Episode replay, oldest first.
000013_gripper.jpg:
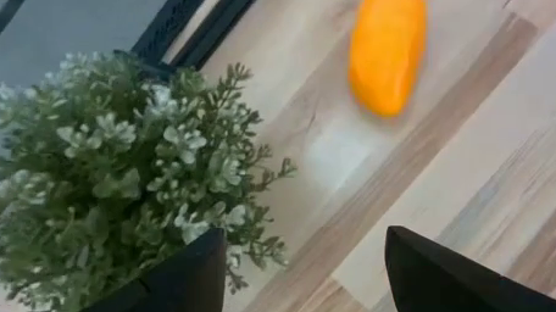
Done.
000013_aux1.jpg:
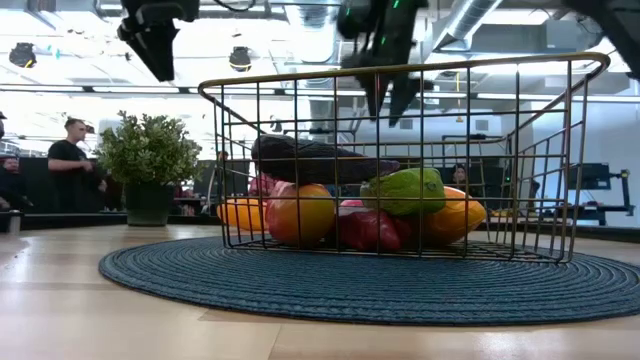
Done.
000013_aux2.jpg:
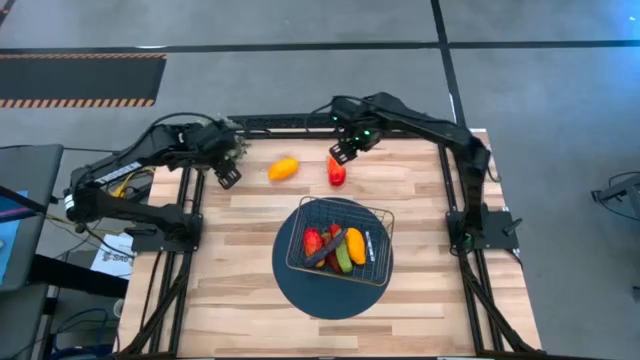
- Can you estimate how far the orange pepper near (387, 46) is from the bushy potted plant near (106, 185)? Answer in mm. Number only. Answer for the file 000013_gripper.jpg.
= 232
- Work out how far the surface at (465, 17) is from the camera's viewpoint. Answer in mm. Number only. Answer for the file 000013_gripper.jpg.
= 350
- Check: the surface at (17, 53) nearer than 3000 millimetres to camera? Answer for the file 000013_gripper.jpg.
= yes
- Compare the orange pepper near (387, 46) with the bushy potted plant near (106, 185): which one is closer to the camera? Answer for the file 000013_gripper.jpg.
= bushy potted plant
